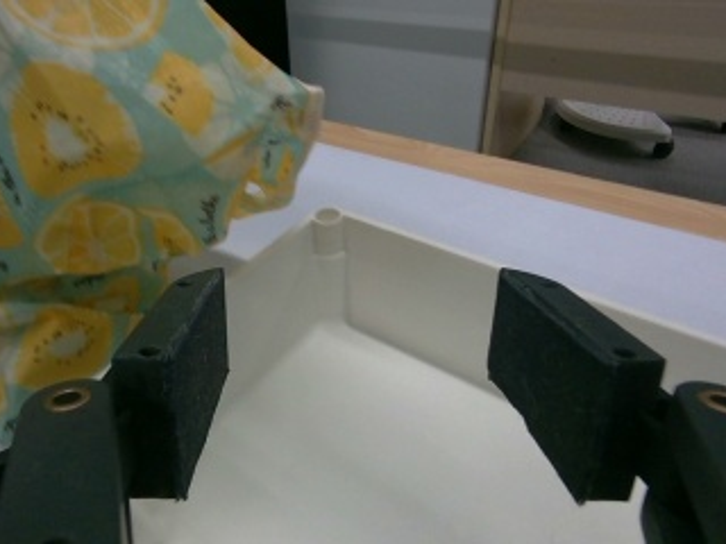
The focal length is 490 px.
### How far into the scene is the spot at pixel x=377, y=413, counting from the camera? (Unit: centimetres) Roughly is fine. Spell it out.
Twenty-eight centimetres.

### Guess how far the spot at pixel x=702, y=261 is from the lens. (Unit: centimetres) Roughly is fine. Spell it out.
Thirty-eight centimetres.

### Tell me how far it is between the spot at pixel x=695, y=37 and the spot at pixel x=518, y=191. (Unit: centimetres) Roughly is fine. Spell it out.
One hundred five centimetres.

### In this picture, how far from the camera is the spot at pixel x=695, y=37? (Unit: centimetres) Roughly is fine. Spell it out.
One hundred eighteen centimetres.

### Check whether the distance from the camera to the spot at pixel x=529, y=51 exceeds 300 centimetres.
No.

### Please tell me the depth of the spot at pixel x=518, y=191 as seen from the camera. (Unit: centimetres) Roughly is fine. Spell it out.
Forty-seven centimetres.

